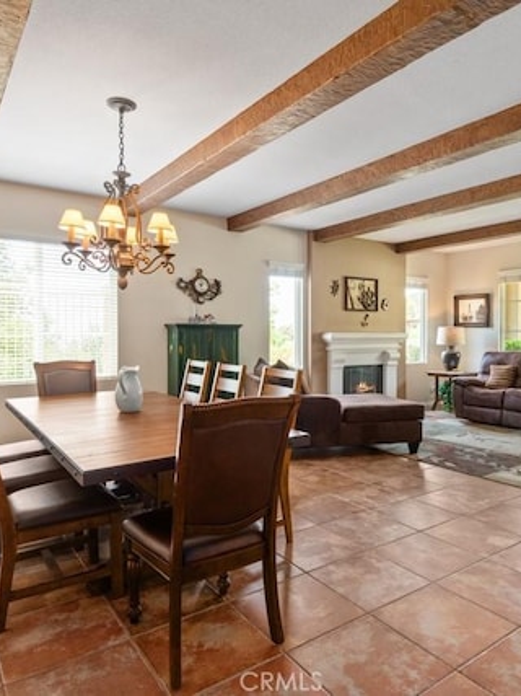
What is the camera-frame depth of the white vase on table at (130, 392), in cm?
306.2
